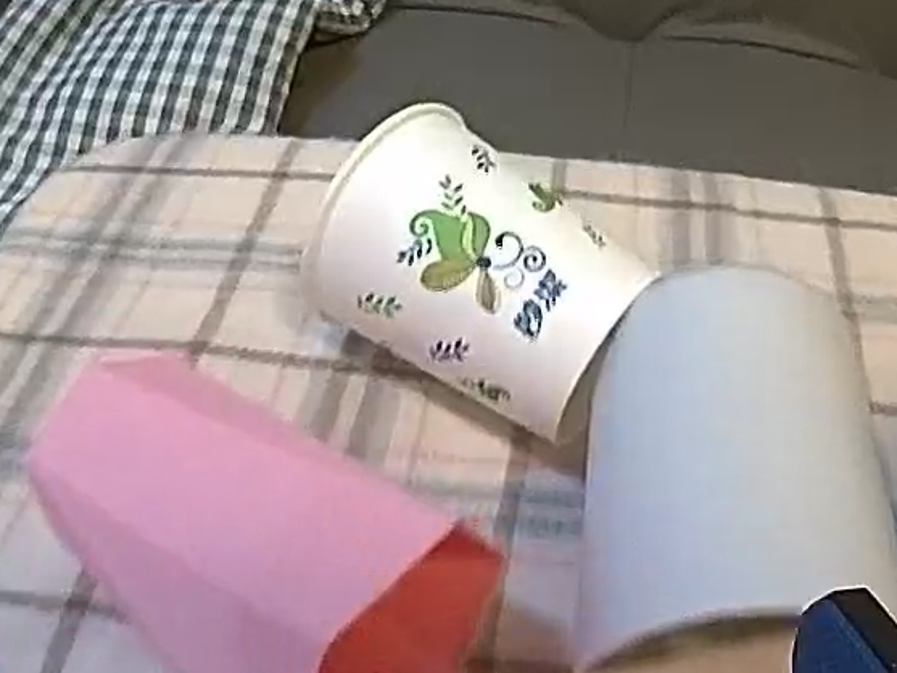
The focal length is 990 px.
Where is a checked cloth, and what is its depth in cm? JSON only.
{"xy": [166, 21], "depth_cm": 74.1}
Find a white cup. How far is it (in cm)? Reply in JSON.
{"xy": [443, 253], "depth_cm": 24.7}
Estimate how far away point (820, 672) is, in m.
0.099
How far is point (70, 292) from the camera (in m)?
0.319
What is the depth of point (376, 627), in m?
0.168
